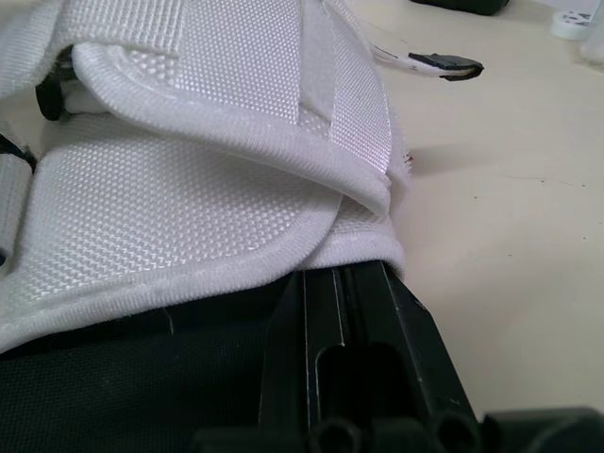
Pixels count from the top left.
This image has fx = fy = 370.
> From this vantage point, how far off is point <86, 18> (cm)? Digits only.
6.5
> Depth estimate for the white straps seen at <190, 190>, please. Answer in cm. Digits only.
7.5
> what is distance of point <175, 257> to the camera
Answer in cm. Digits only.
6.9
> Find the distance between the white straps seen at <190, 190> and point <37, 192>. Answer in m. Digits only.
0.039
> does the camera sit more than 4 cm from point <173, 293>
Yes
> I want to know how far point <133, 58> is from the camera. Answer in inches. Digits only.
2.6
